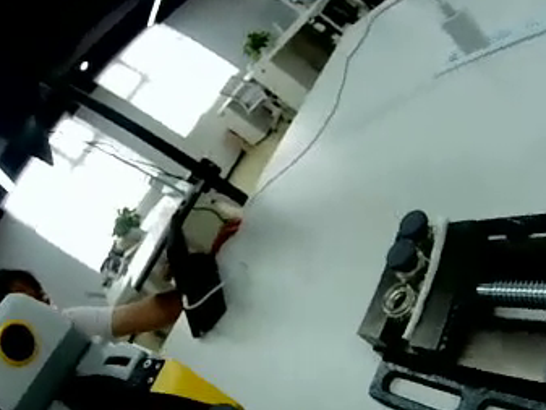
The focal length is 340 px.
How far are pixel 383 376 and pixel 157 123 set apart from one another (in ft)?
13.65

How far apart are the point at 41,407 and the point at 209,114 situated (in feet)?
14.27

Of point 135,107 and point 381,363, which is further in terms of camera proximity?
point 135,107

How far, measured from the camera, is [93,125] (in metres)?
3.42

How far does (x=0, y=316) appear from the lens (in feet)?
0.46

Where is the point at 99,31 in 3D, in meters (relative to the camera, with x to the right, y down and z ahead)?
(-1.777, -2.041, 3.146)

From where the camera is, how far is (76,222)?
336.1 centimetres

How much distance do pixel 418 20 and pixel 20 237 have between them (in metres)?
4.02

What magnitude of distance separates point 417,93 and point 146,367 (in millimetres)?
429

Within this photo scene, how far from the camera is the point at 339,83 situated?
726 millimetres

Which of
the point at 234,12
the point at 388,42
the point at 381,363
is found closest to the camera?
the point at 381,363

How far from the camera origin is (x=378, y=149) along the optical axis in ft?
1.34

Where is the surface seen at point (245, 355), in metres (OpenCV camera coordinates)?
(-0.028, 0.170, 0.363)

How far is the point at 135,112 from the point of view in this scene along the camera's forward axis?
3.84m

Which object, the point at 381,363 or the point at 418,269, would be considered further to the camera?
the point at 381,363

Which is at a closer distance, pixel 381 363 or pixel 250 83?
pixel 381 363

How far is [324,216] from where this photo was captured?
424mm

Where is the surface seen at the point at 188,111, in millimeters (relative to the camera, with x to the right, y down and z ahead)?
(-1005, -1205, 4125)

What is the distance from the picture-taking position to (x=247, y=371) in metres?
0.34

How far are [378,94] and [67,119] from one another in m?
3.82

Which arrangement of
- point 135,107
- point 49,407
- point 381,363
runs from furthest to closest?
point 135,107 → point 381,363 → point 49,407

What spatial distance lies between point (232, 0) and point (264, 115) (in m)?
1.83

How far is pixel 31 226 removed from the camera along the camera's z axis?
3.13 m
